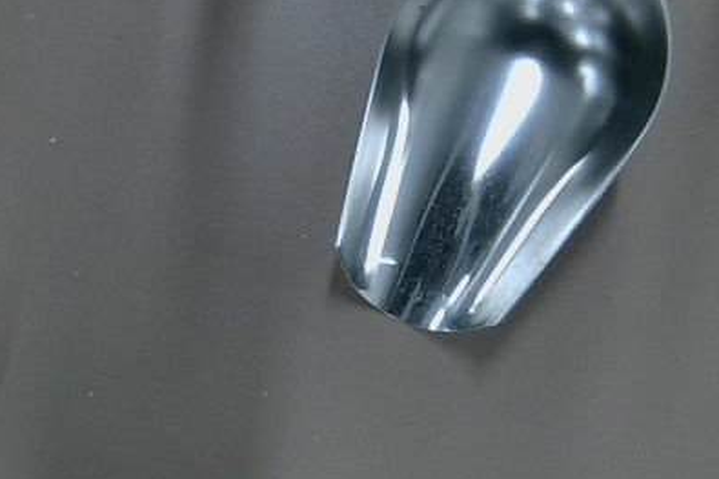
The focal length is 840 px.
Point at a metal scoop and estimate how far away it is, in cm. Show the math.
Position in the image: (523, 71)
Edge pixels: (379, 68), (630, 151)
Span in pixels = sqrt((630 - 379)**2 + (151 - 68)**2) = 264 px
Physical span ~ 9.4 cm
Distance = focal length * physical span / span in pixels = 840 * 9.4 / 264 = 29.9 cm
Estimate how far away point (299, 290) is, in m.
0.328
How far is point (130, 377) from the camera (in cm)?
32.9
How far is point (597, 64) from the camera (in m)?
0.287
